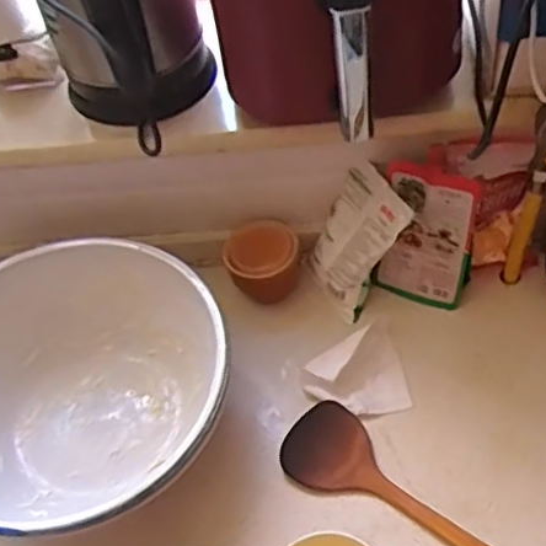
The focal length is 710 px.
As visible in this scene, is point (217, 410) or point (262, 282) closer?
point (217, 410)

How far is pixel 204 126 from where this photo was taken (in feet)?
2.69

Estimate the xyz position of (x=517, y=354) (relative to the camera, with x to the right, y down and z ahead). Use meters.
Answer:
(0.281, 0.093, 0.793)

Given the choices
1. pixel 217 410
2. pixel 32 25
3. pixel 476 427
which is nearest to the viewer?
pixel 217 410

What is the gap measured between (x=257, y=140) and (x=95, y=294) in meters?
0.27

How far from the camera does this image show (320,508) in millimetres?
708

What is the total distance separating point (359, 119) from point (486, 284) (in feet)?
0.95

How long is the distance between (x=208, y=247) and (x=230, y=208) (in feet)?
0.23

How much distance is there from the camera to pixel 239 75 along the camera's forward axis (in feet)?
2.52

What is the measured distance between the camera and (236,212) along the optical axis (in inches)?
35.77

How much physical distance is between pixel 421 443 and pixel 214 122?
41.8cm

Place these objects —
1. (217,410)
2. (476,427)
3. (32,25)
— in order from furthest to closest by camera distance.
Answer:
(32,25)
(476,427)
(217,410)

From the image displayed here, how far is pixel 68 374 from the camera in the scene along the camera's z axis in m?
0.85

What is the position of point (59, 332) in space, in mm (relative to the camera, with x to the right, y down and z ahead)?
(-245, 73, 860)

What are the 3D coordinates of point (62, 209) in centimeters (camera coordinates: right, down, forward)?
(-25.4, -7.2, 93.1)

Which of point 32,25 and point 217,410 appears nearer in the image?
point 217,410

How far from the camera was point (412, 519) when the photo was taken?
683 mm

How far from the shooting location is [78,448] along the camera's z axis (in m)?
0.79

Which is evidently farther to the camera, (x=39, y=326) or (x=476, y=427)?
(x=39, y=326)

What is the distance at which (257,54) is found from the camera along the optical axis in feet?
2.42

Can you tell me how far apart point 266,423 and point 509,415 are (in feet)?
0.88

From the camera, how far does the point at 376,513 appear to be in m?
0.69

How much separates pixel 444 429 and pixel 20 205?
574mm
